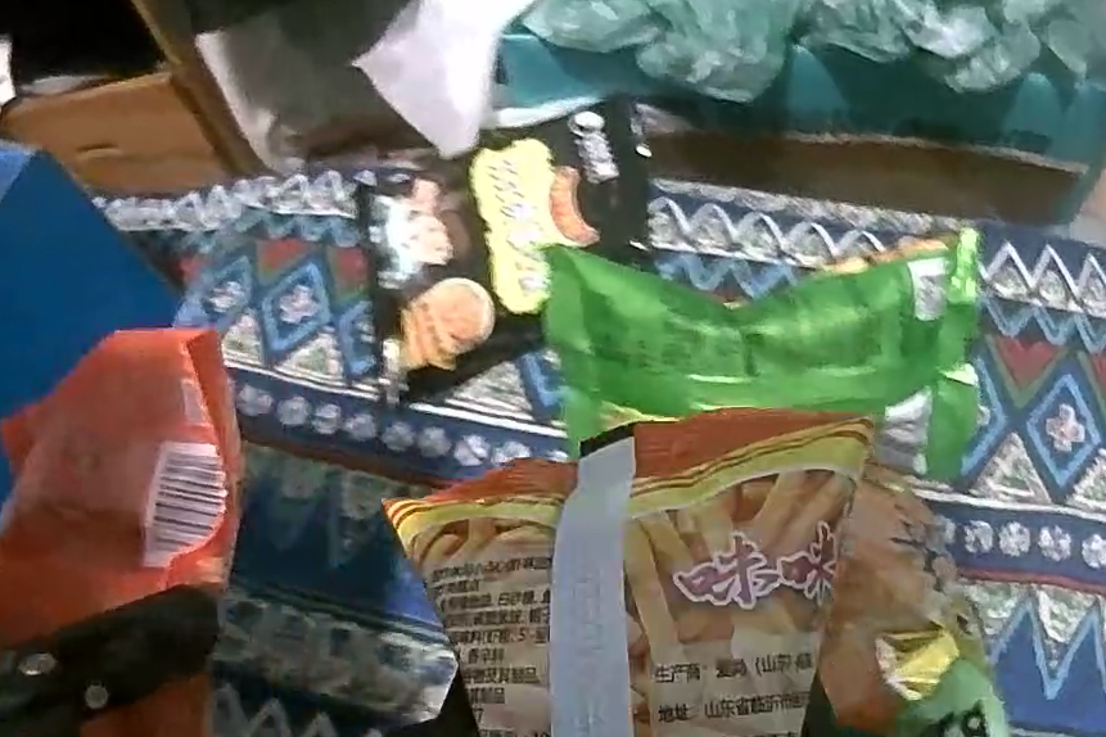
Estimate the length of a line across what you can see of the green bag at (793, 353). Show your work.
True span ≈ 12.8 cm
Opposite edges: (553, 353), (970, 353)
Apparent span = 970 - 553 = 417 px
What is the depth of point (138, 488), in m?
0.143
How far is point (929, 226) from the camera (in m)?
0.270
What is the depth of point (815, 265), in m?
0.263
